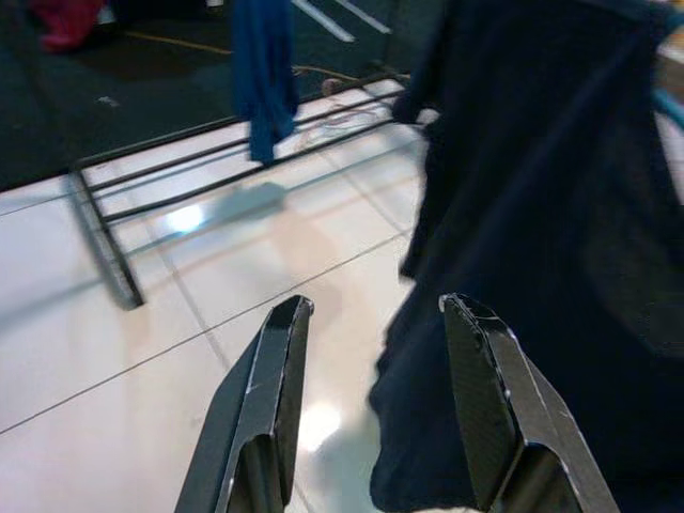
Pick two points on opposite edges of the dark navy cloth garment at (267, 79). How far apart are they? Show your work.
True size ≈ 11.9 cm
Endpoints: (233, 82), (294, 77)
Size in the image = √((294 - 233)² + (82 - 77)²) = 61 px
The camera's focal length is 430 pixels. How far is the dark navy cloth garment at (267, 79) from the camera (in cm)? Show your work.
Distance from the camera = focal length · true size / size in the image = 430 · 11.9 / 61 = 83.9 cm
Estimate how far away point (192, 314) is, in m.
0.893
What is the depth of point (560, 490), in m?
0.063
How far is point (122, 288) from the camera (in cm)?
90.2
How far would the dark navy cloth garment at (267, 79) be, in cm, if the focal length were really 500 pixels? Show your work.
Distance from the camera = focal length · true size / size in the image = 500 · 11.9 / 61 = 97.5 cm
